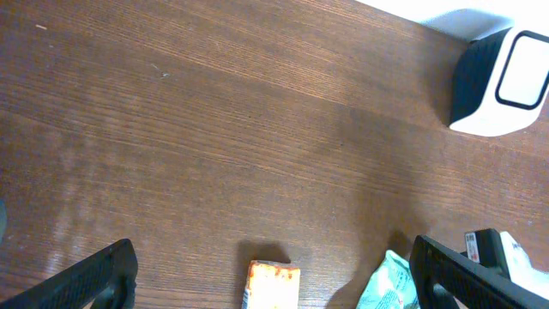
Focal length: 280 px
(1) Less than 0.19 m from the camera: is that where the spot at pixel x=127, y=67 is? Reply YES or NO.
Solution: NO.
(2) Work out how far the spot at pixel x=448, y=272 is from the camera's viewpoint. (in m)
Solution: 0.076
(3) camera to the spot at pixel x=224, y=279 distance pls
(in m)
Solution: 0.304
